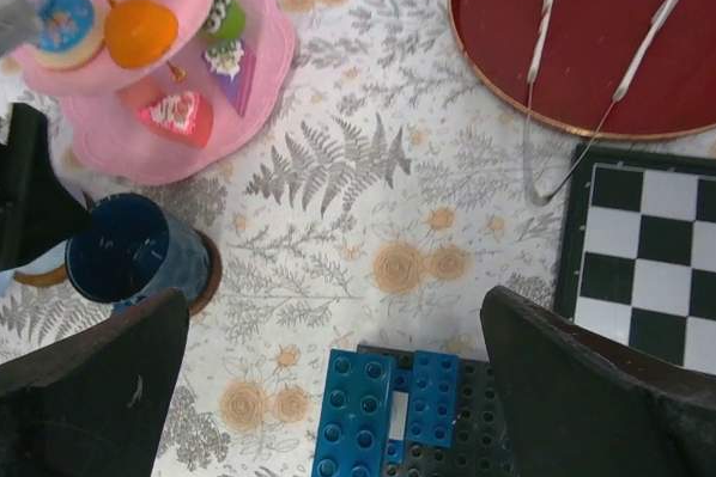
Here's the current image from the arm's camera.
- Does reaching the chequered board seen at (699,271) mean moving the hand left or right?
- right
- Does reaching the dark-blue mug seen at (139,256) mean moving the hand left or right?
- left
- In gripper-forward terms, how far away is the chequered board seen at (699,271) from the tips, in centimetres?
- 13.0 centimetres
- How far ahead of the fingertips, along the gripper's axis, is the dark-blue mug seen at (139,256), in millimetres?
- 202 millimetres
